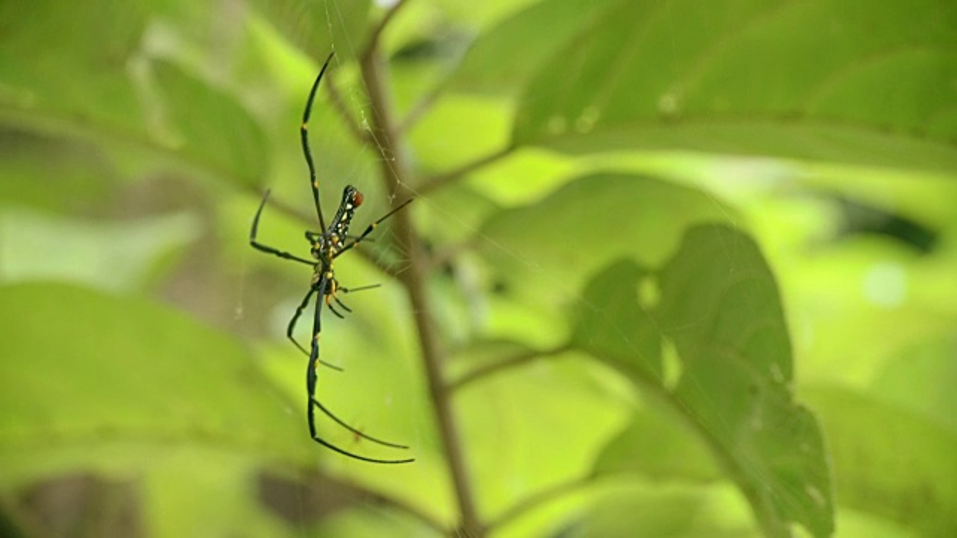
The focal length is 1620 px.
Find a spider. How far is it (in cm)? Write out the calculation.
Position in the image: (325, 280)
Opposite edges: (328, 59), (340, 453)
Apparent size = sqrt((340 - 328)^2 + (453 - 59)^2) = 394 px
Physical size: about 12.0 cm
Distance = focal length * physical size / apparent size = 1620 * 12.0 / 394 = 49.3 cm
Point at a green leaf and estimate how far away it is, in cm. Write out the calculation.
Position in the image: (592, 229)
Opposite edges: (488, 259), (718, 202)
Apparent size = sqrt((718 - 488)^2 + (259 - 202)^2) = 237 px
Physical size: about 7.7 cm
Distance = focal length * physical size / apparent size = 1620 * 7.7 / 237 = 52.6 cm
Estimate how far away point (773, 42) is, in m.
0.461
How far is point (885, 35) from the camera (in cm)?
44.7
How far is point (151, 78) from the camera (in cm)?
52.9
